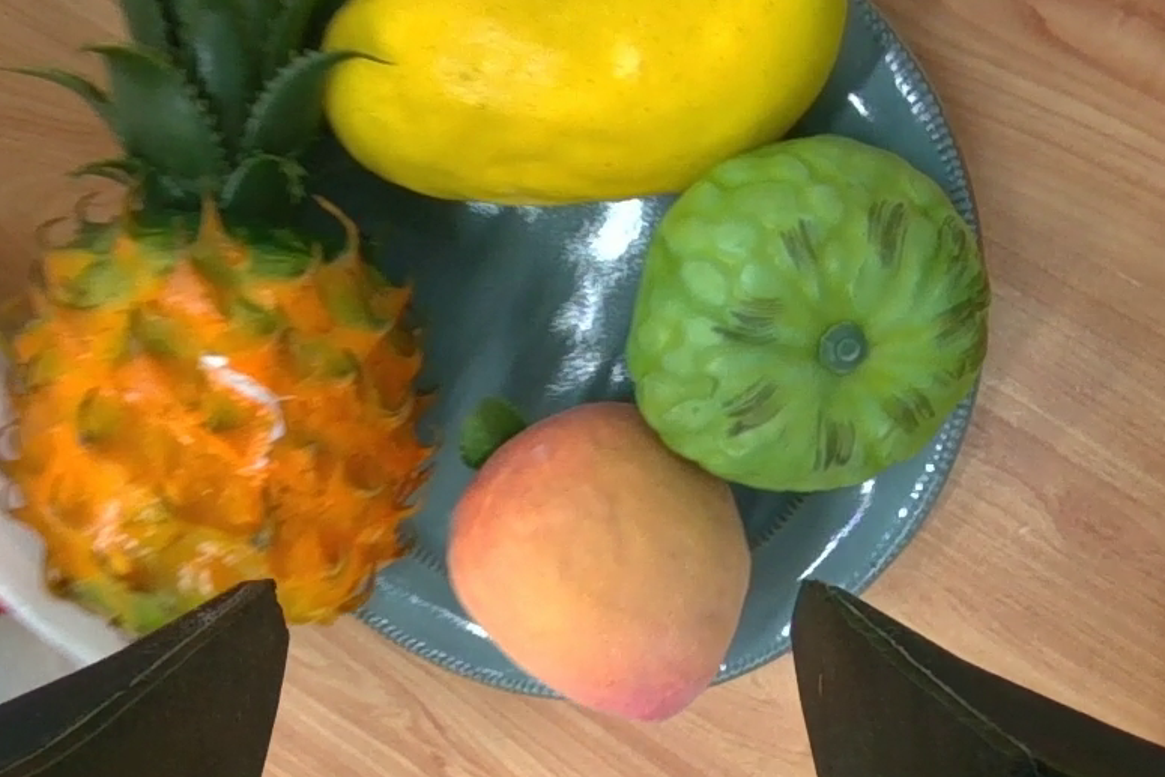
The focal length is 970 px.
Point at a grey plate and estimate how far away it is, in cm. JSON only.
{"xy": [538, 293], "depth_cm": 27.2}
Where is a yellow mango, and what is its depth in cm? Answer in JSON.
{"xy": [582, 69], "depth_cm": 19.4}
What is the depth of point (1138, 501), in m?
0.250
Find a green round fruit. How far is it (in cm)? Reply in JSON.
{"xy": [809, 317], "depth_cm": 18.5}
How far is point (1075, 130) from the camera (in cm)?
22.9
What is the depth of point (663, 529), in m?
0.216
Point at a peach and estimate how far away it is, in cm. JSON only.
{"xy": [597, 559], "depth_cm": 21.4}
